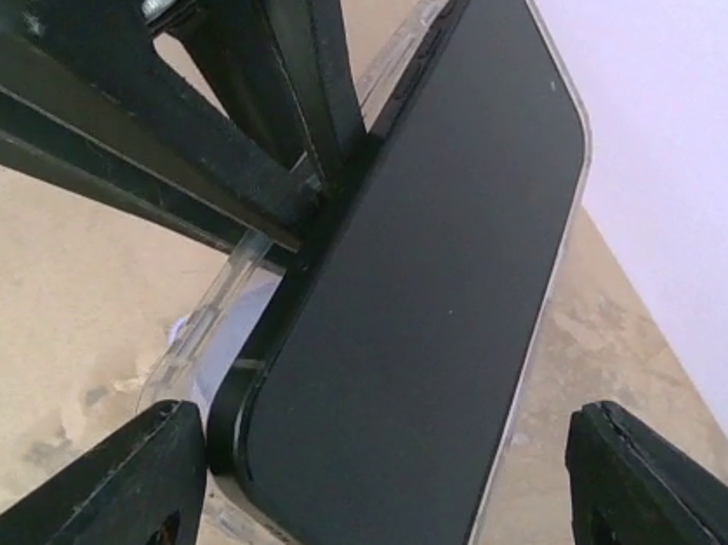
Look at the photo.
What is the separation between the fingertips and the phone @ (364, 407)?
1.9 cm
